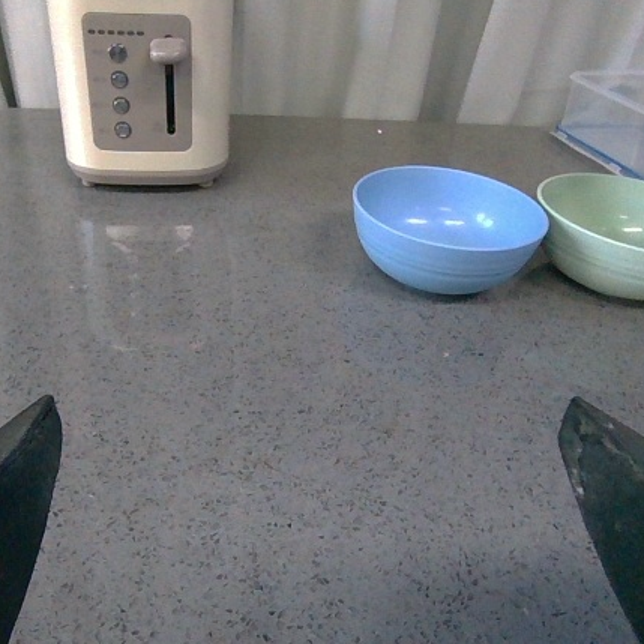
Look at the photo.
The gripper's remaining advance to be level with the toaster at pixel <140, 20> is 17 inches.
Right now, the blue bowl at pixel <445, 230> is 16 inches from the gripper tips.
The planar move that aligns the end effector with the toaster at pixel <140, 20> is 4 inches to the left and 1 inch up.
